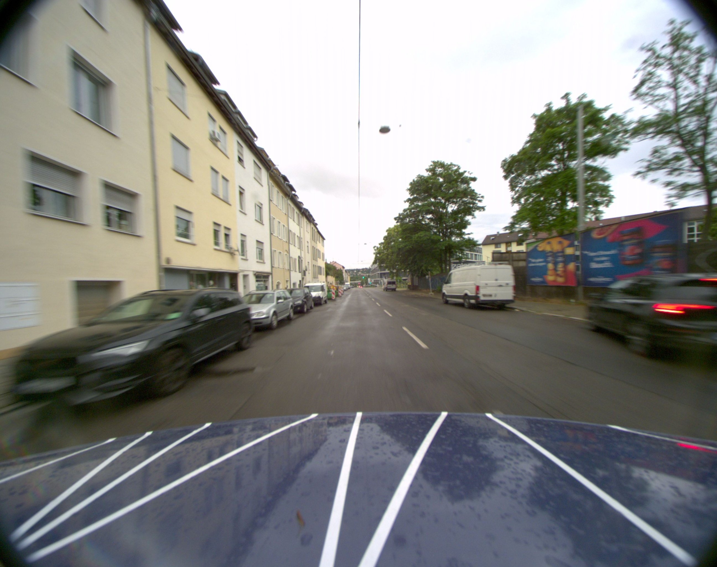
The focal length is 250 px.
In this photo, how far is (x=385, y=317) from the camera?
13.3 meters

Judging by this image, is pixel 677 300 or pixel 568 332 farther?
pixel 568 332

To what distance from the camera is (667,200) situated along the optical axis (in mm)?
13466

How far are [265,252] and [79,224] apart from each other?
14.8 meters

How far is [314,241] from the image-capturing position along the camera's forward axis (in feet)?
145

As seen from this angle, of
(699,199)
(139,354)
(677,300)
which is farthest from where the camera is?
(699,199)

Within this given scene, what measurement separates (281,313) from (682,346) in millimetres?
10329

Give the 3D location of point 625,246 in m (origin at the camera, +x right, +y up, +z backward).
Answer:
(10.30, 1.55, -9.79)

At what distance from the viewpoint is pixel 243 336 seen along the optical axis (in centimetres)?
642

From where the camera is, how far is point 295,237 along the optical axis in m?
32.6

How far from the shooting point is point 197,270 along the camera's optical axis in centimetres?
1162

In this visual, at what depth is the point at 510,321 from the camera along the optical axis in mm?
10387

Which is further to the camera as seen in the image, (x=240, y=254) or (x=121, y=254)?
(x=240, y=254)

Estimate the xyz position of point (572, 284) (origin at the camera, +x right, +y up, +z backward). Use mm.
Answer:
(10342, 70, -12266)

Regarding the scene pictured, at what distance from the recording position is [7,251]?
5.50 m

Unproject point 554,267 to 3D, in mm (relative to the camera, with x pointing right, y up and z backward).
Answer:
(10357, 1030, -13420)

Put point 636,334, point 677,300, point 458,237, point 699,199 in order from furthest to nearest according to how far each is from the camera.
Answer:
1. point 458,237
2. point 699,199
3. point 636,334
4. point 677,300

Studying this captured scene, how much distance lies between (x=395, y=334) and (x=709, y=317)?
6.64m

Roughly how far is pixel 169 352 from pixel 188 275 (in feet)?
30.4

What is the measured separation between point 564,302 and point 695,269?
5290mm

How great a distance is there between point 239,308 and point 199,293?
7.84 metres

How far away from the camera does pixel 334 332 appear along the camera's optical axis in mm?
8941

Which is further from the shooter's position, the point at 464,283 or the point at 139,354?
the point at 464,283
